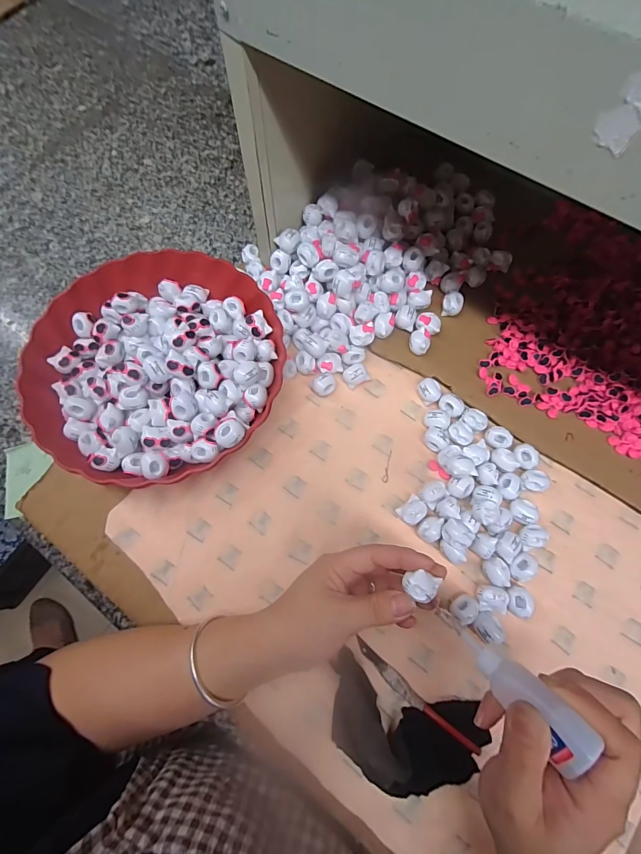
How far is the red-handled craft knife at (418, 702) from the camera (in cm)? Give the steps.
Opposite edges: (357, 642), (478, 756)
Physical size across the line of sight ≈ 13.5 cm
Size in the image = sqrt((478 - 357)^2 + (756 - 642)^2) = 166 px
Focal length ≈ 380 px
Distance from the camera = focal length * physical size / size in the image = 380 * 13.5 / 166 = 30.9 cm
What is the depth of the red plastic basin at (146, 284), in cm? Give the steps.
Opposite edges: (18, 369), (284, 369)
Physical size across the line of sight ≈ 26.3 cm
Size in the image = 284 - 18 = 266 px
Distance from the camera = focal length * physical size / size in the image = 380 * 26.3 / 266 = 37.6 cm
